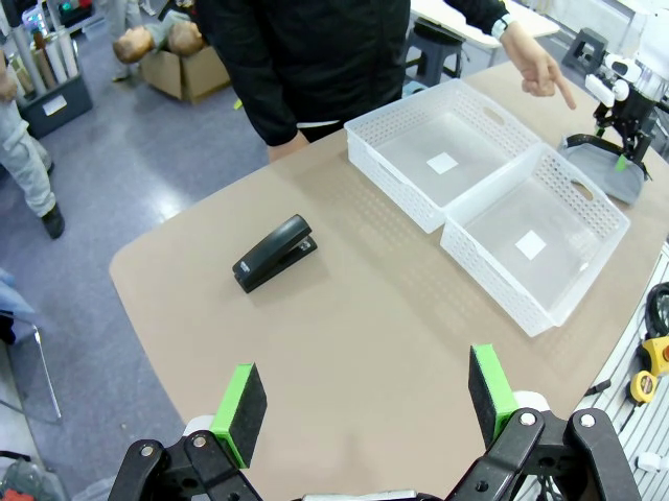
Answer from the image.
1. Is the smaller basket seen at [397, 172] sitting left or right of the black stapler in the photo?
Right
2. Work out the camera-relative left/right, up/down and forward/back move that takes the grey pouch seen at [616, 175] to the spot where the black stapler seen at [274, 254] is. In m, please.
Left by 0.652 meters / down by 0.162 meters / back by 0.141 meters
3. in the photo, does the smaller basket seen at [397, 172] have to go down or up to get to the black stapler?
Down
